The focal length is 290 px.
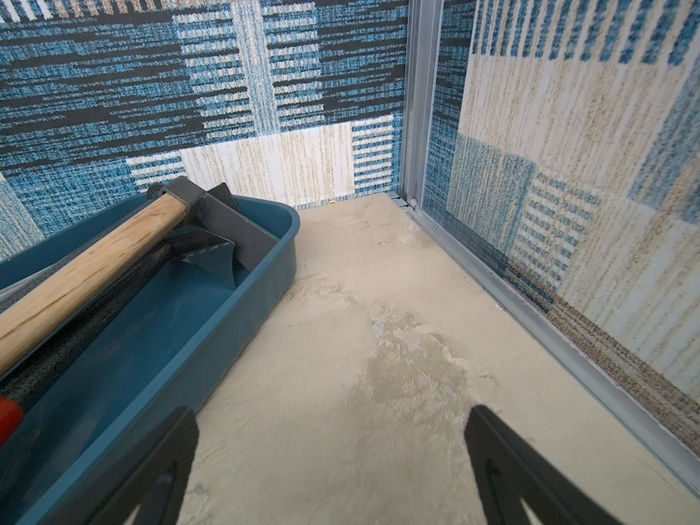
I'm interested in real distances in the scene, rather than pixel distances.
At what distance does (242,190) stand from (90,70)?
215 mm

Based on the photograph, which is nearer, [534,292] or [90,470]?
[90,470]

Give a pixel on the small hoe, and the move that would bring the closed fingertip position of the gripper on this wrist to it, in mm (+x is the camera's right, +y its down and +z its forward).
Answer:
(51,309), offset (-174, -24, 70)

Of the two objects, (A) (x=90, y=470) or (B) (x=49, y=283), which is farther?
(B) (x=49, y=283)

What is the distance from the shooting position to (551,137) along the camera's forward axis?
29.2 cm

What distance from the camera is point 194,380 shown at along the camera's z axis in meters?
0.189

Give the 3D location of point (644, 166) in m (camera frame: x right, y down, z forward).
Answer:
(0.215, -0.066, 0.232)

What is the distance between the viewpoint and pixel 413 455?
200 millimetres

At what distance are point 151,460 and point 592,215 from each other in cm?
34.2

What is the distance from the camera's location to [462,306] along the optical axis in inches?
11.79

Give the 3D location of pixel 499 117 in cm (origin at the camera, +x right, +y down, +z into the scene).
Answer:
(16.6, -15.2, 34.2)

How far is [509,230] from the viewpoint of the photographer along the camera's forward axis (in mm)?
365

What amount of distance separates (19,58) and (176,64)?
16.1cm

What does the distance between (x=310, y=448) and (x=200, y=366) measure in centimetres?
9.2

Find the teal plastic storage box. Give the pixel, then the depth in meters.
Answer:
(233, 327), 0.219 meters

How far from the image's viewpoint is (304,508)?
17.8 centimetres

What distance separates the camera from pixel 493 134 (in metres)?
0.356

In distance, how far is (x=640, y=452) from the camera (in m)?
0.201

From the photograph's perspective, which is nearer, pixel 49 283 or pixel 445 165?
pixel 49 283
